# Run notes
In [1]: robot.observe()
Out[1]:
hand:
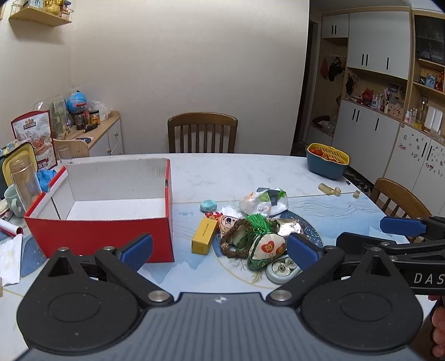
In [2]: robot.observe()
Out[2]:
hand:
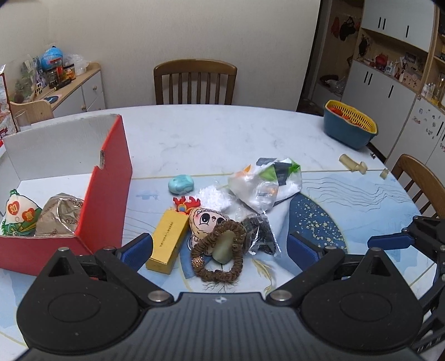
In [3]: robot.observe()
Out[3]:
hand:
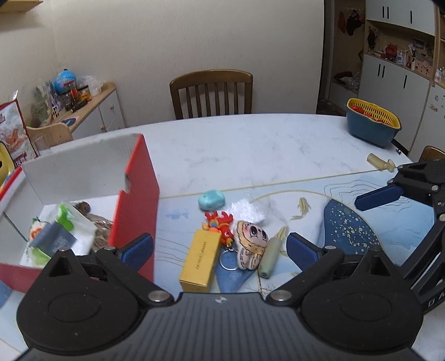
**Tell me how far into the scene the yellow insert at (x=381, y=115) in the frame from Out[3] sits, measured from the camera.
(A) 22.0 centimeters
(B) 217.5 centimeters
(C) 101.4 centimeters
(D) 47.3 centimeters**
(D) 47.3 centimeters

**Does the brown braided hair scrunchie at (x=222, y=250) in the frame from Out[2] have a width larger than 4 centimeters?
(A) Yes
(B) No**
(A) Yes

